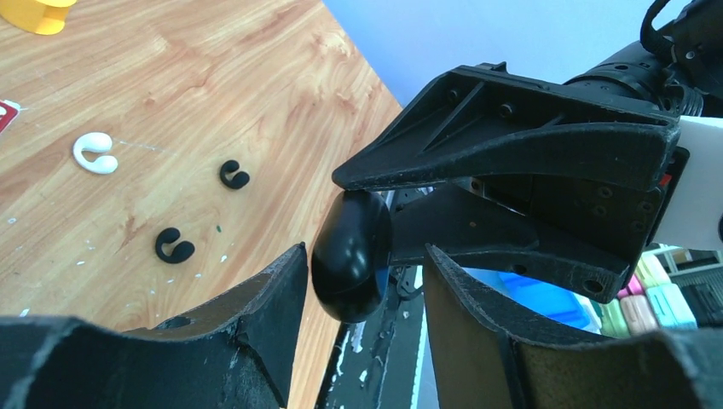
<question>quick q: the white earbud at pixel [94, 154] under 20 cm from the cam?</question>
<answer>No.</answer>
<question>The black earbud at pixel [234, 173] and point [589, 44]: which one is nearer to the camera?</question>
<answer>The black earbud at pixel [234, 173] is closest.</answer>
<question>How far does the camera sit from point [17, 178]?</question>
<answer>About 21.4 cm.</answer>
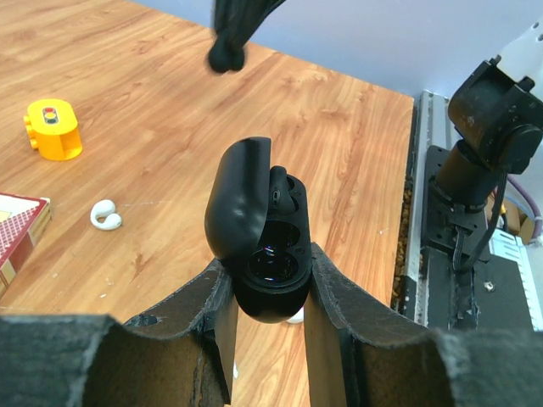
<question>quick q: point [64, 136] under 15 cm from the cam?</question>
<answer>No.</answer>
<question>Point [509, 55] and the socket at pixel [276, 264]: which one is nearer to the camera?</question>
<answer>The socket at pixel [276, 264] is closest.</answer>
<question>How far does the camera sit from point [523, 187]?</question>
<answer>About 49.1 cm.</answer>
